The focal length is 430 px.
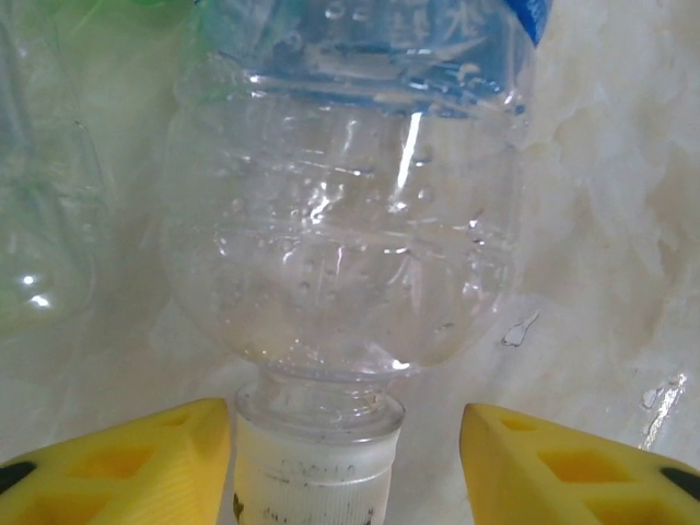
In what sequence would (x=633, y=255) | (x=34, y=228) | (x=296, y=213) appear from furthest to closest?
(x=633, y=255), (x=34, y=228), (x=296, y=213)

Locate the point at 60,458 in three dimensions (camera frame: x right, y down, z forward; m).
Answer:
(-0.043, 0.029, 0.065)

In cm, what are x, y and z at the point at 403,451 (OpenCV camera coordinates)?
(1.8, 5.4, 12.6)

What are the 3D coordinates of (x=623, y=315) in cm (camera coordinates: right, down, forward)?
(10.3, 1.8, 15.6)

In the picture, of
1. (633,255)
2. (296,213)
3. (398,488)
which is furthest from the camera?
(633,255)

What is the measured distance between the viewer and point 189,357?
104 mm

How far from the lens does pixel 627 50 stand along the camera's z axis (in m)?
0.151

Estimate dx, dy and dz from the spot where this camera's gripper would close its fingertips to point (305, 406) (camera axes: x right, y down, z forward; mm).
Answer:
(-7, -11, -24)

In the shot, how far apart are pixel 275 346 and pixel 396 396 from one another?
0.217 ft

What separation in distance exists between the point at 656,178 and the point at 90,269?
18.8 centimetres

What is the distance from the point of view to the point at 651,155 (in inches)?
6.19

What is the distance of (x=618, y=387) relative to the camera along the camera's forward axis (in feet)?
0.514

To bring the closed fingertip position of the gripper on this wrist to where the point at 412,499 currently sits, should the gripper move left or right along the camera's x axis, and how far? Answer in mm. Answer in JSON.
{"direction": "right", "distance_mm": 20}

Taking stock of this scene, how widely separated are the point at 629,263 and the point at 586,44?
7.8cm

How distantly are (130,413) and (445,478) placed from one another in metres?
0.093

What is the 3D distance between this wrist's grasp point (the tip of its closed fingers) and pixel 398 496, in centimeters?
4.9

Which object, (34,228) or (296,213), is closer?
(296,213)

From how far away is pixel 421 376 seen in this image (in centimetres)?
12.7

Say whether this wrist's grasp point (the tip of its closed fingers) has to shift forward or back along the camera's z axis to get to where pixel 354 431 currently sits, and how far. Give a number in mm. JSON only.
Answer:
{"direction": "back", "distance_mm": 23}

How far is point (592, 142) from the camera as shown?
0.147m

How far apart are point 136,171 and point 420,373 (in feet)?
0.305

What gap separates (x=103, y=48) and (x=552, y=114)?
0.130 m

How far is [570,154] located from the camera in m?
0.144

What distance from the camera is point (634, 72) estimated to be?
0.152 m

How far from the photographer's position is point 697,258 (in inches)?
6.66

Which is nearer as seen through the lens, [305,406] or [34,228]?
[305,406]
